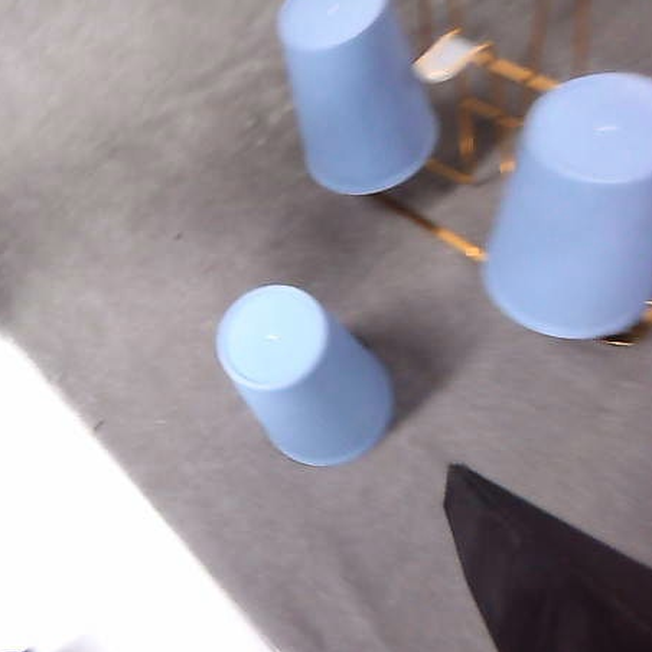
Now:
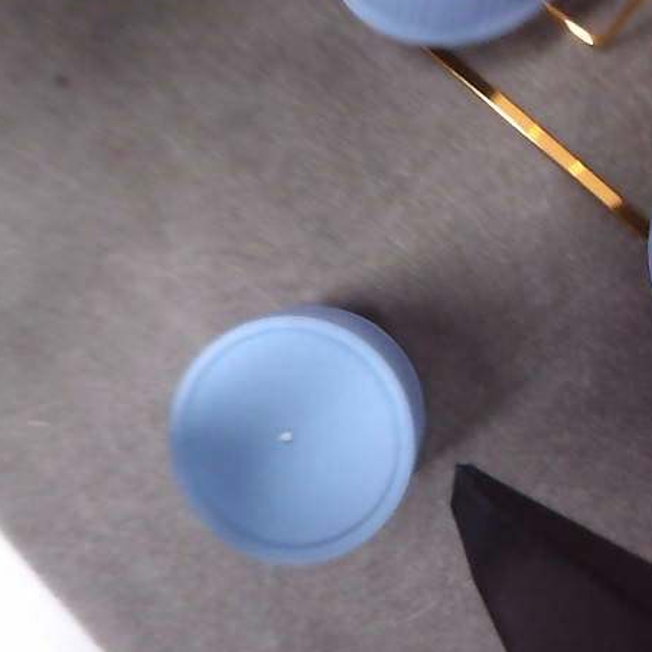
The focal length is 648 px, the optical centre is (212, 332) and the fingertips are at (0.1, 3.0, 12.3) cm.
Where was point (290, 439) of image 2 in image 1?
[275, 338]
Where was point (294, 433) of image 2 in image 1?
[277, 335]
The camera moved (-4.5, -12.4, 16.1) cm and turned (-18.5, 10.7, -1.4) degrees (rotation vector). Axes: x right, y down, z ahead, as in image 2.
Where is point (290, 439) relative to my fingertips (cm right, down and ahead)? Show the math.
Match in image 1: (275, 338)
Lens distortion: small
Corrected for the turn = (275, 338) rotated by (18.5, -10.7, 1.4) degrees = (155, 121)
Parallax in y = 121 - 439 = -318 px
Pixels from centre = 121 - 332 = -211 px
Depth = (focal length × move down - pixels from centre × move ahead) / parallax = (648 × (-12.4) - (-211) × 16.1) / (-318) = (-8035.2 - (-3397.1)) / (-318) = -4638.1 / (-318) = 14.6 cm
Right of the camera = (x - centre x) × depth / focal length = (290 - 212) × 14.6 / 648 = 1.8 cm
Down from the camera = (y - centre y) × depth / focal length = (439 - 332) × 14.6 / 648 = 2.4 cm
From the fingertips = (right, down, depth) - fingertips = (1.8, 2.4, 14.6) - (0.1, 3.0, 12.3) = (1.7, -0.6, 2.3) cm
Between the fingers? no
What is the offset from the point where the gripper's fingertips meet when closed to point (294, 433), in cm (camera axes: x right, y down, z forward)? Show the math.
Match in image 1: (277, 335)
Lens distortion: small
Corrected for the turn = (277, 335) rotated by (18.5, -10.7, 1.4) degrees = (157, 118)
Parallax in y = 118 - 433 = -315 px
Pixels from centre = 118 - 332 = -214 px
Depth = (focal length × move down - pixels from centre × move ahead) / parallax = (648 × (-12.4) - (-214) × 16.1) / (-315) = (-8035.2 - (-3445.4)) / (-315) = -4589.8 / (-315) = 14.6 cm
Right of the camera = (x - centre x) × depth / focal length = (294 - 212) × 14.6 / 648 = 1.8 cm
Down from the camera = (y - centre y) × depth / focal length = (433 - 332) × 14.6 / 648 = 2.3 cm
From the fingertips = (right, down, depth) - fingertips = (1.8, 2.3, 14.6) - (0.1, 3.0, 12.3) = (1.7, -0.7, 2.3) cm
Between the fingers? no
